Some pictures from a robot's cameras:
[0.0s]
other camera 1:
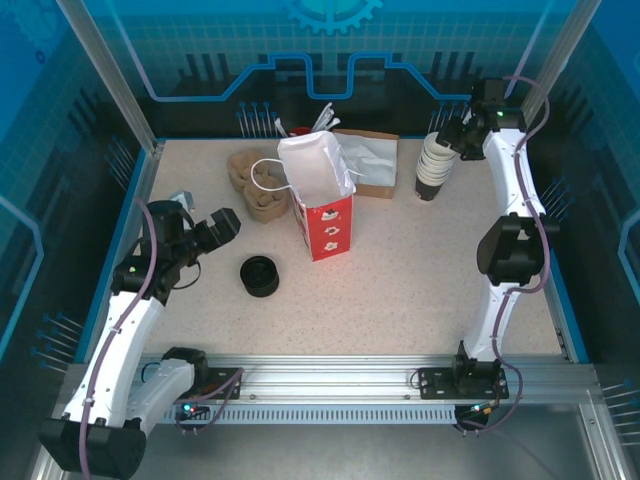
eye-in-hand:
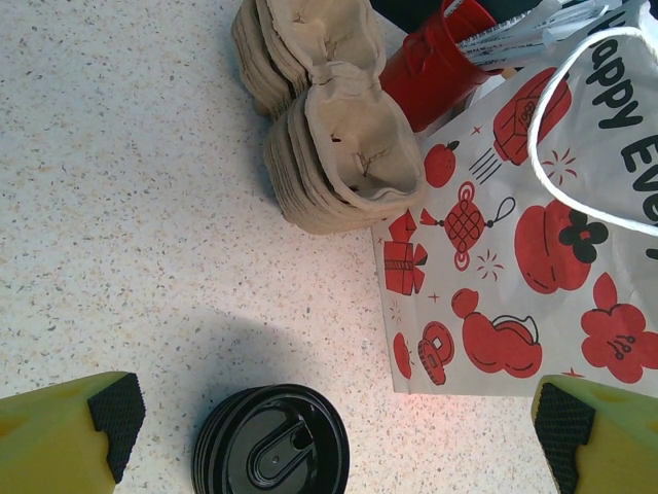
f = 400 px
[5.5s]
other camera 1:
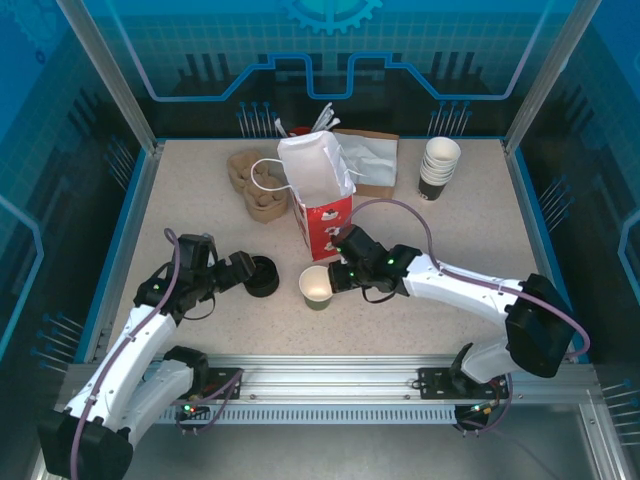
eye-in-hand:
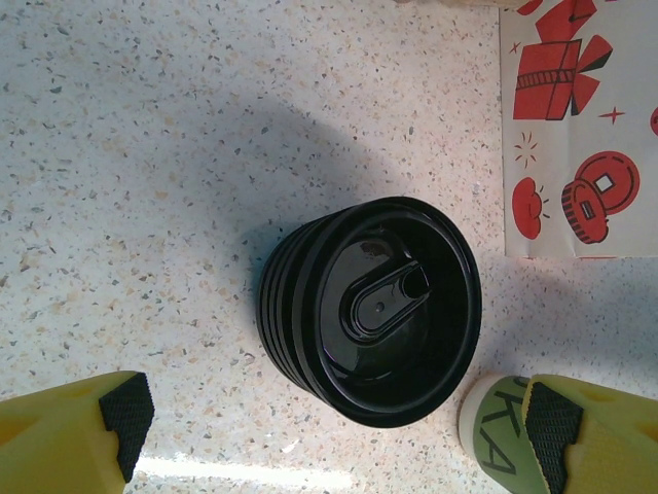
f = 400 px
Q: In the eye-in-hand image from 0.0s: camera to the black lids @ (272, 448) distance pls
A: About 24.8 cm
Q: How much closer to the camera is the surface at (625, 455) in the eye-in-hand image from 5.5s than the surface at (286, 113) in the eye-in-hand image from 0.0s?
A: 24.2 cm
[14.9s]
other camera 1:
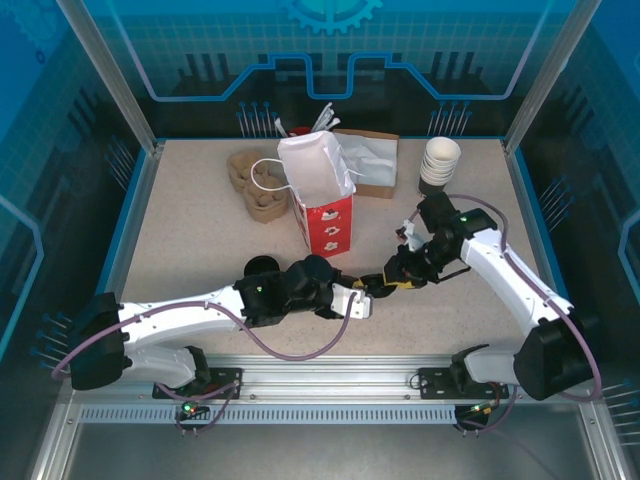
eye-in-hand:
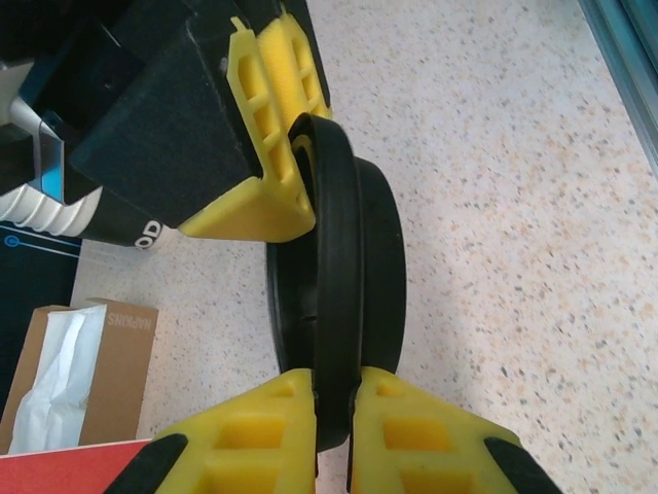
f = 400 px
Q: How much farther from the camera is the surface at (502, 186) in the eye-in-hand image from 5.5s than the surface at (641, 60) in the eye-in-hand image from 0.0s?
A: 9.0 cm
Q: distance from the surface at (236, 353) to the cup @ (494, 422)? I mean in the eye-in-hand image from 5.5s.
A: About 15.8 cm
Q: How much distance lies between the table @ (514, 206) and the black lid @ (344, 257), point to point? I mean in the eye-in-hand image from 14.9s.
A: About 20.3 cm
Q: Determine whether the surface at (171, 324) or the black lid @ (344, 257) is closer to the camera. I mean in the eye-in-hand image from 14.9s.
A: The black lid @ (344, 257)
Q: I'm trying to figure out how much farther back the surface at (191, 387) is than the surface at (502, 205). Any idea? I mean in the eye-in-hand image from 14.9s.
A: About 13.1 cm
